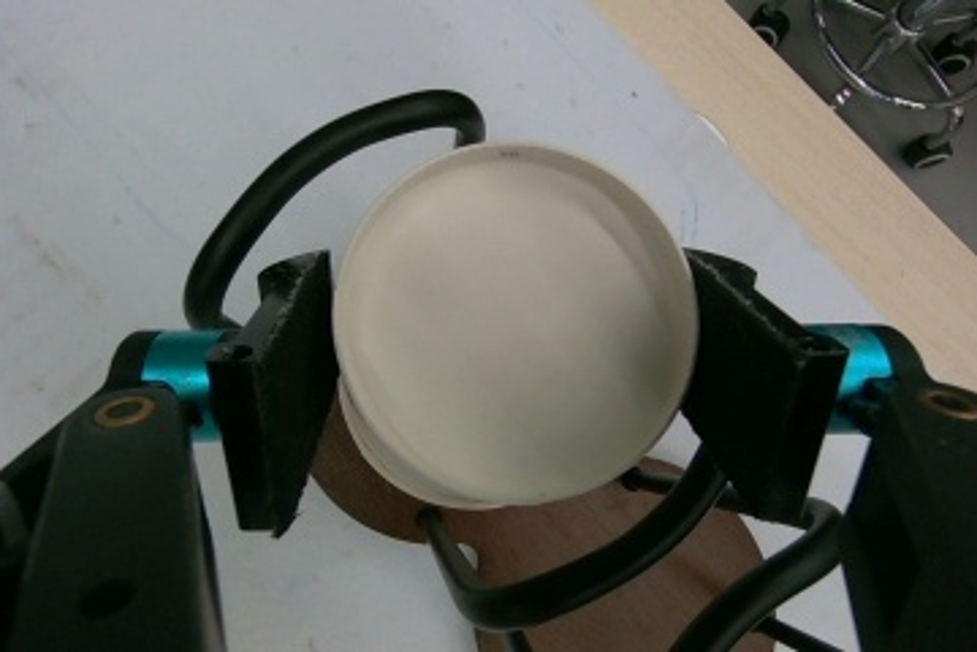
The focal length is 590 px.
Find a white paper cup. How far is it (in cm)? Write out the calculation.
Location: (514, 302)
Endpoints: (335, 326), (696, 326)
Apparent span = 696 - 335 = 361 px
Real span ≈ 5.6 cm
Depth = focal length * real span / apparent span = 590 * 5.6 / 361 = 9.2 cm
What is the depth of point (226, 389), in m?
0.075
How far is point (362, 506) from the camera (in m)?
0.202
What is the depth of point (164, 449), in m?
0.064
